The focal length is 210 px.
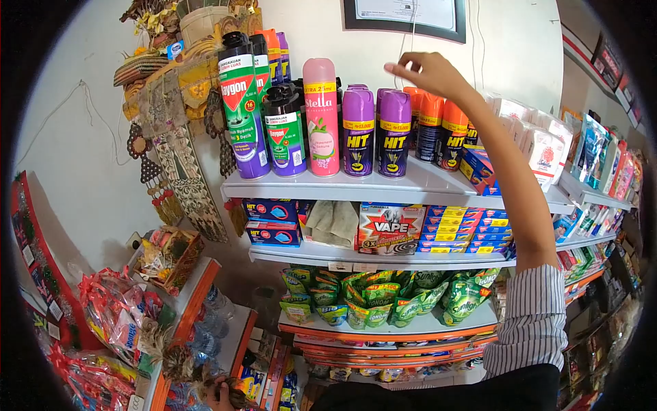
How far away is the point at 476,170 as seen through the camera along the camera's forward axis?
32.6cm

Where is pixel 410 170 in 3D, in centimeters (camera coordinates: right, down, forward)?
(14.9, -8.0, 39.0)

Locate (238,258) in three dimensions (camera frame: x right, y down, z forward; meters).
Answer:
(-0.606, 0.297, 1.211)

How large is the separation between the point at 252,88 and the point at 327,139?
162mm

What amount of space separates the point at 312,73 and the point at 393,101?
0.441 feet

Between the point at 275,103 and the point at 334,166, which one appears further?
the point at 334,166

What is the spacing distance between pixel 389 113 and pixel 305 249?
1.174 feet

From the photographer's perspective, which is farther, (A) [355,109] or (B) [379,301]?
(B) [379,301]

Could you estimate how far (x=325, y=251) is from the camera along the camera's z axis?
0.497m

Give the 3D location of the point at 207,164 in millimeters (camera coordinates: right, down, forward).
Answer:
(-566, -209, 806)

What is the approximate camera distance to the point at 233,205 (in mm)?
456

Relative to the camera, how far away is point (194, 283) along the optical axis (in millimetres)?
489

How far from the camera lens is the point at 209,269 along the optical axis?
528 millimetres

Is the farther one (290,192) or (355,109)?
(290,192)

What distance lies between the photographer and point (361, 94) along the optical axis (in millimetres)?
294

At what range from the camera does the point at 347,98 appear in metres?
0.301

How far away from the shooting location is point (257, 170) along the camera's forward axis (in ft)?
1.266

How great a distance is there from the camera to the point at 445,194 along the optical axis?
0.327 meters

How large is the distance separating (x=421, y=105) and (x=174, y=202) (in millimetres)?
769

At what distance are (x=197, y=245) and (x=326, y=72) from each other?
1.779ft

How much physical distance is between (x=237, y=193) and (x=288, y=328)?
585 mm
